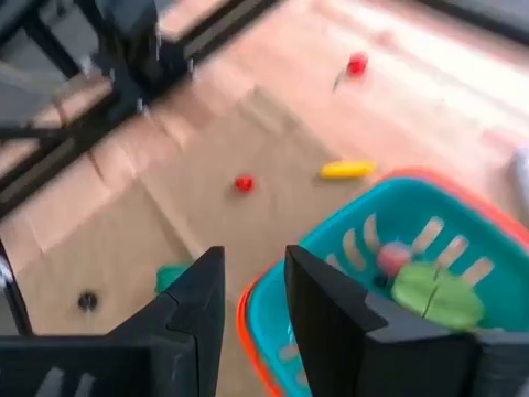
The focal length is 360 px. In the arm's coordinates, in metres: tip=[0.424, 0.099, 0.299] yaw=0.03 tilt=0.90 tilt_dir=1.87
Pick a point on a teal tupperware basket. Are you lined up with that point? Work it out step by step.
Teal tupperware basket: at (406, 211)
Where the gripper would land if it went straight down: (332, 354)
Offset right in the picture ≈ 0.093 m
Offset up in the picture ≈ 0.125 m
Picture right, in the arm's axes = (cos(yaw), sin(yaw)) = (cos(0.03), sin(0.03)) = (1.000, 0.030)
Picture up, in the arm's axes = (-sin(yaw), cos(yaw)) = (-0.030, 1.000)
Move = offset right · picture right + offset up · picture up = 0.093 · (1.000, 0.030) + 0.125 · (-0.030, 1.000) = (0.089, 0.128) m
Target = tip + move = (0.424, 0.099) + (0.089, 0.128) = (0.513, 0.227) m
Distance to move = √(0.089² + 0.128²) = 0.156 m
Lined up (within 0.02 m)? 0.156 ≥ 0.02, so no
